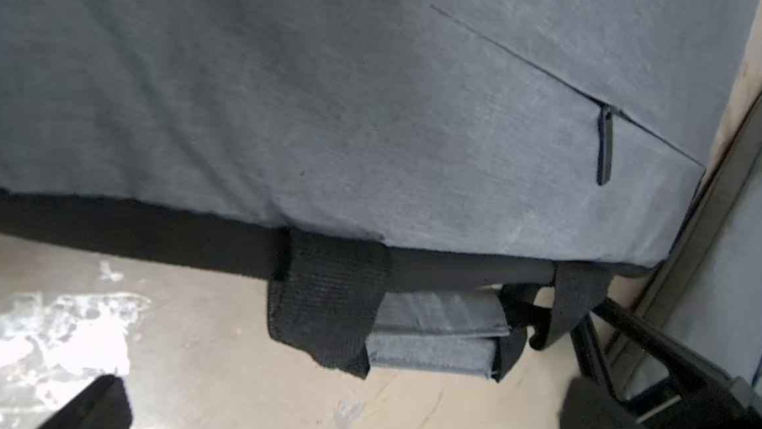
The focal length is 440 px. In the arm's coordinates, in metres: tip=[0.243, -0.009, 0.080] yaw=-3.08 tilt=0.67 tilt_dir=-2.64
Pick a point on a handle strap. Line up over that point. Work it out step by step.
Handle strap: at (325, 308)
Going straight down, the gripper lands at: (280, 324)
Offset right in the picture ~ 0.013 m
Offset up in the picture ~ 0.001 m
Picture right, in the arm's axes = (cos(yaw), sin(yaw)) = (cos(-3.08), sin(-3.08)) = (-0.998, -0.062)
Picture up, in the arm's axes = (-sin(yaw), cos(yaw)) = (0.062, -0.998)
Move = offset right * picture right + offset up * picture up = 0.013 * (-0.998, -0.062) + 0.001 * (0.062, -0.998) = (-0.013, -0.002) m
Target = tip + move = (0.243, -0.009) + (-0.013, -0.002) = (0.230, -0.011) m
Length of the move = sqrt((-0.013)**2 + (-0.002)**2) = 0.013 m
Lined up already (within 0.02 m)? 0.013 < 0.02, so yes
